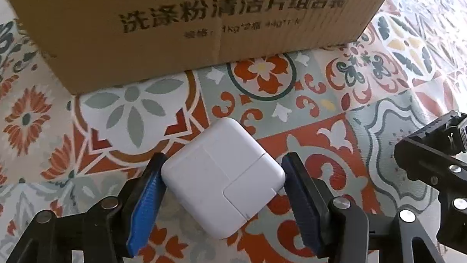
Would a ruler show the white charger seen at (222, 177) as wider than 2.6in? No
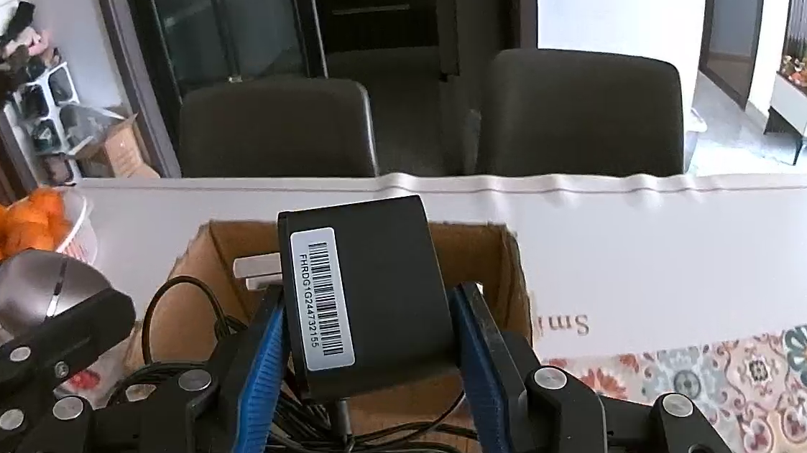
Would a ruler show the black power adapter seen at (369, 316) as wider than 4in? No
